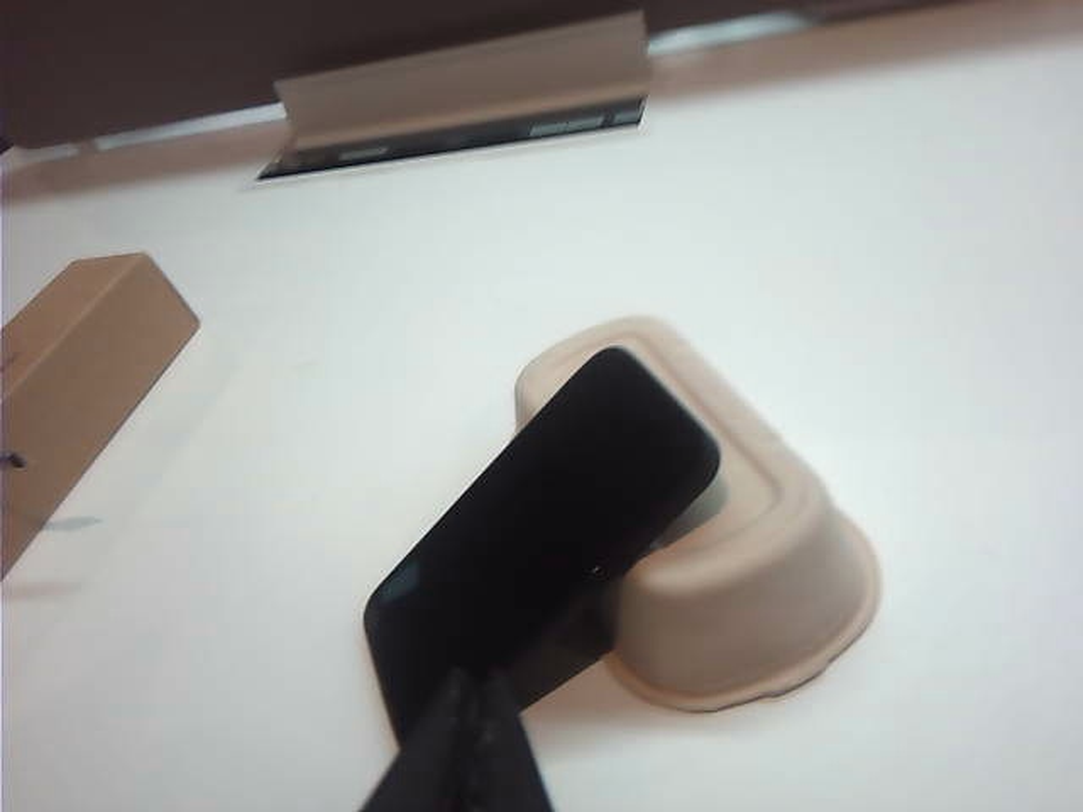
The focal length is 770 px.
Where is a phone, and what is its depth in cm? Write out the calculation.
Pixel: (615, 457)
Opposite edges: (392, 726), (683, 407)
Apparent span = √((683 - 392)² + (726 - 407)²) = 432 px
Real span ≈ 16.1 cm
Depth = focal length · real span / apparent span = 770 · 16.1 / 432 = 28.7 cm
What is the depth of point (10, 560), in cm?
42.7
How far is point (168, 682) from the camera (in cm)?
34.5
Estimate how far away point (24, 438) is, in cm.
44.1
